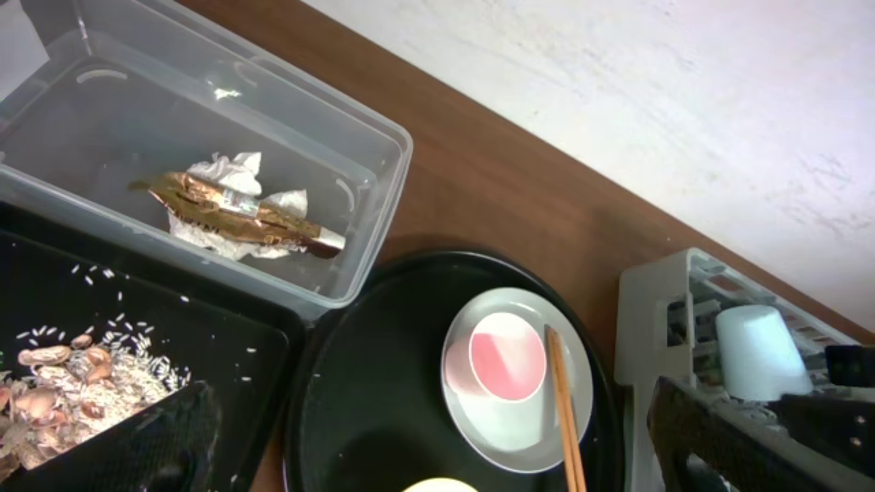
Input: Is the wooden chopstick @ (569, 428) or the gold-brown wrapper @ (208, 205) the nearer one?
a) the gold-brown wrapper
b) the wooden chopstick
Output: a) the gold-brown wrapper
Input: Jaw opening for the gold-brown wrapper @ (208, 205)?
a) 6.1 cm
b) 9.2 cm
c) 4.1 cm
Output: c) 4.1 cm
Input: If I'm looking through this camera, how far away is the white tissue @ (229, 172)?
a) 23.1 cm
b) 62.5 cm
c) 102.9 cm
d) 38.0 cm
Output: d) 38.0 cm
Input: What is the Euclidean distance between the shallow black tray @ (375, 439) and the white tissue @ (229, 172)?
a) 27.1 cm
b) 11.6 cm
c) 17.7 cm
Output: a) 27.1 cm
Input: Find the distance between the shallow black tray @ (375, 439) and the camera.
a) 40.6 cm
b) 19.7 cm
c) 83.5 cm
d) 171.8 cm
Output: a) 40.6 cm
